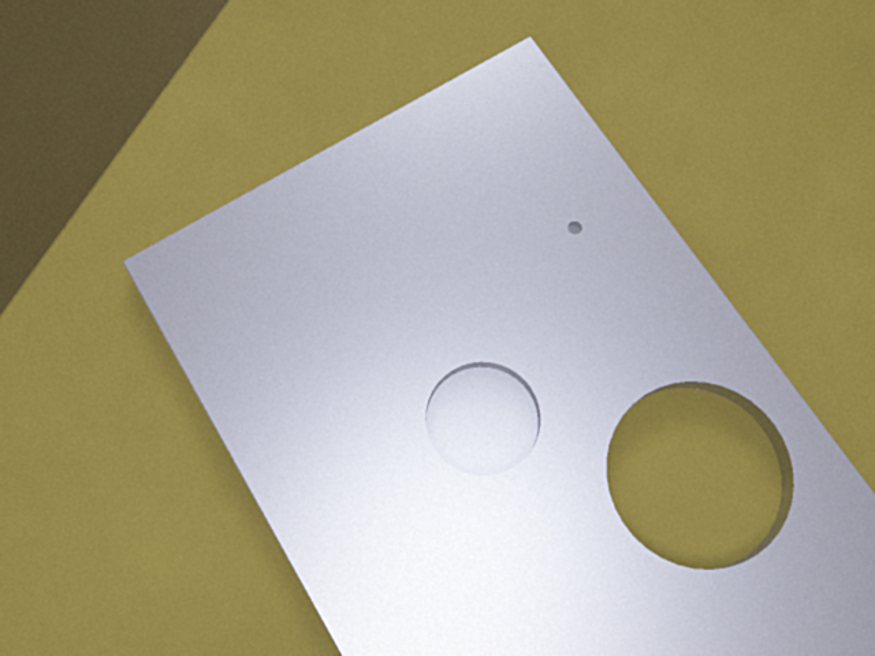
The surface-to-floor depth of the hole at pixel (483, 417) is 0.007 metres.
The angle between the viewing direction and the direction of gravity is 16 deg.
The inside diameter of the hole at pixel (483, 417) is 0.033 metres.
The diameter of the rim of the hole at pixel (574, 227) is 0.004 metres.
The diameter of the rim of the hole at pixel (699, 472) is 0.053 metres.
